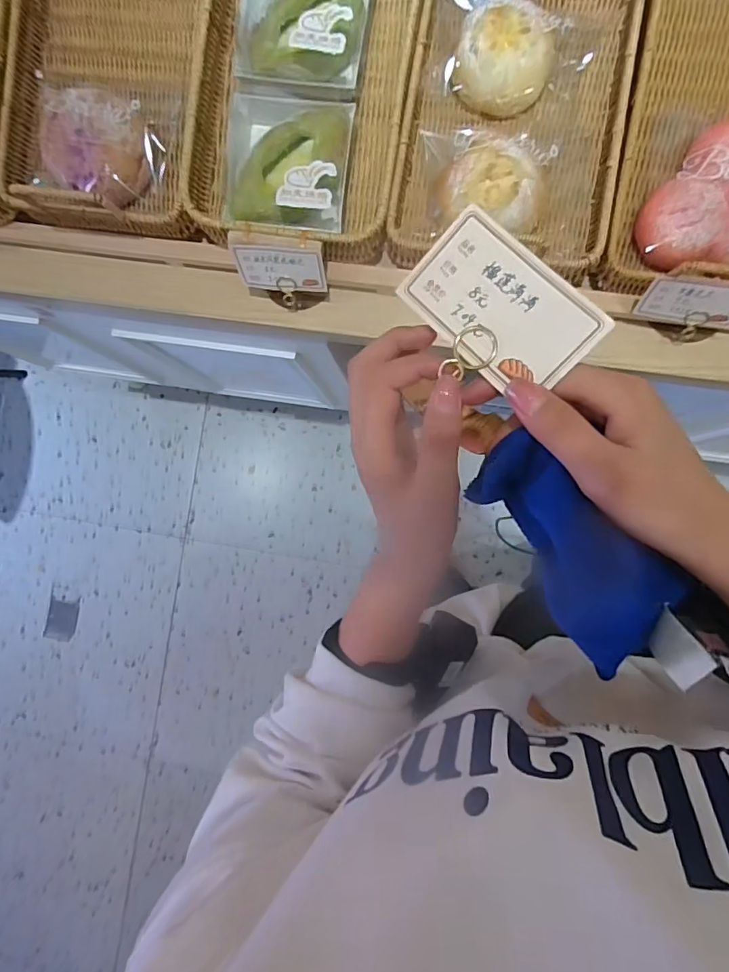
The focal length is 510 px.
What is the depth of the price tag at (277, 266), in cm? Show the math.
Edge pixels: (233, 259), (325, 266)
Physical size ≈ 9.1 cm
Size in pixels = √((325 - 233)² + (266 - 259)²) = 92 px
Depth = focal length × physical size / size in pixels = 510 × 9.1 / 92 = 50.4 cm
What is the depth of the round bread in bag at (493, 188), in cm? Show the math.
Edge pixels: (427, 183), (546, 183)
Physical size ≈ 11.1 cm
Size in pixels = 546 - 427 = 119 px
Depth = focal length × physical size / size in pixels = 510 × 11.1 / 119 = 47.6 cm
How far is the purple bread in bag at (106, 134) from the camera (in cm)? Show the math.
Edge pixels: (38, 123), (176, 142)
Physical size ≈ 14.2 cm
Size in pixels = √((176 - 38)² + (142 - 123)²) = 139 px
Depth = focal length × physical size / size in pixels = 510 × 14.2 / 139 = 52.1 cm
